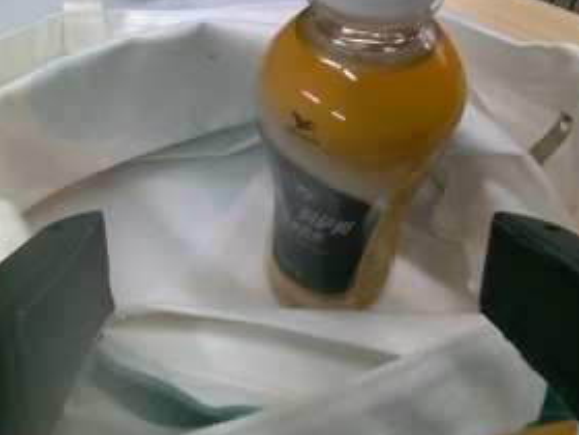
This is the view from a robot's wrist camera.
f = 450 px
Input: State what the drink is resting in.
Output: An open white fabric bag
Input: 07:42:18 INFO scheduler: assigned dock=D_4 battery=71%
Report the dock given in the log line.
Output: D_4
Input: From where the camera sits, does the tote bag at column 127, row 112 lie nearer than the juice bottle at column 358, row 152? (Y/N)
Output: N.
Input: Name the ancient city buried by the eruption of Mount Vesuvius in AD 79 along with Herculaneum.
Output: Pompeii was buried along with Herculaneum in that eruption.
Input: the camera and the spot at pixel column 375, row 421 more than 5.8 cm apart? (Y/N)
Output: Y.
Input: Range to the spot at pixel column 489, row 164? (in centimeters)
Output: Approx. 18.0 cm.
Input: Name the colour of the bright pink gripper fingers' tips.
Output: They're black, not pink.
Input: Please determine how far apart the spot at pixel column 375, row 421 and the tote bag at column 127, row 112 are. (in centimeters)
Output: Approx. 18.2 cm.
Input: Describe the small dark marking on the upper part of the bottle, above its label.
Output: It is a small dark bird-like logo with tiny lettering beneath it.
